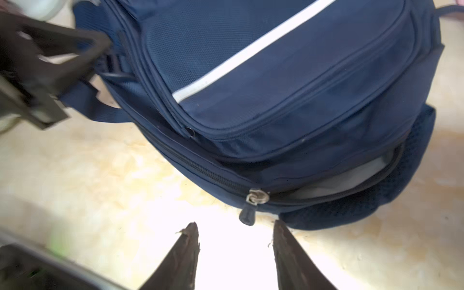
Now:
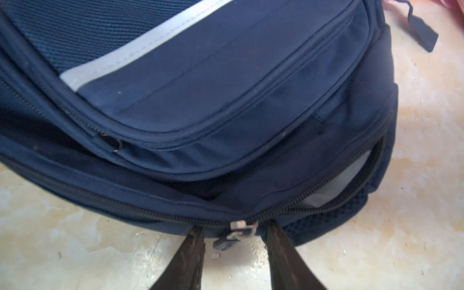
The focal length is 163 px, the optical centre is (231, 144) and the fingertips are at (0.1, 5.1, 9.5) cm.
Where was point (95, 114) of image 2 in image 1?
[185, 115]
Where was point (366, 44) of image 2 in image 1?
[404, 66]
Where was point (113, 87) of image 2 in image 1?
[195, 101]
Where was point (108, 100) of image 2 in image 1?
[192, 108]
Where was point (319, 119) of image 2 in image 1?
[342, 131]
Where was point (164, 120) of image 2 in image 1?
[218, 122]
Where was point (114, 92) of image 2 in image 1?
[195, 104]
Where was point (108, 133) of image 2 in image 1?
[189, 126]
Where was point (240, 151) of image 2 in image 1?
[266, 148]
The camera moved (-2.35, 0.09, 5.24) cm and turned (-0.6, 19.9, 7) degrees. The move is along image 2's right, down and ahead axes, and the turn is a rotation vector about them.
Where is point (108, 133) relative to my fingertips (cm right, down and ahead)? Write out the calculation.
Match in image 1: (189, 126)
Lens distortion: small
Without the rotation = (189, 126) rotated by (0.6, -19.9, -7) degrees = (117, 131)
Disparity in x = 117 - 108 = 9 px, too small to triangulate
Depth ~ 7.9 cm
Right of the camera = (x - centre x) * depth / focal length = (108 - 231) * 7.9 / 163 = -6.0 cm
Down from the camera = (y - centre y) * depth / focal length = (133 - 144) * 7.9 / 163 = -0.5 cm
From the fingertips = (right, down, depth) - fingertips = (-6.0, -0.5, 7.9) - (0.1, 5.1, 9.5) = (-6.1, -5.6, -1.6) cm
Between the fingers? no
